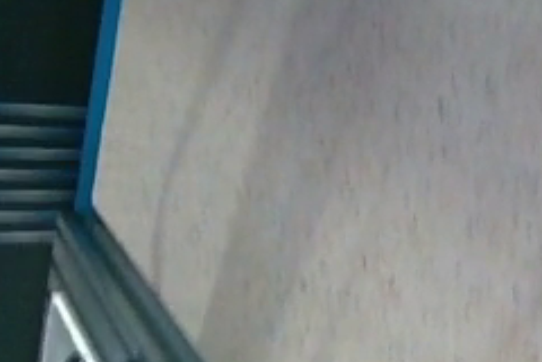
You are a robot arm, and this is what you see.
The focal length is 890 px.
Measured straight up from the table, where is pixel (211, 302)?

0.0 centimeters.

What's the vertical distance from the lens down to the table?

20.3 centimeters.

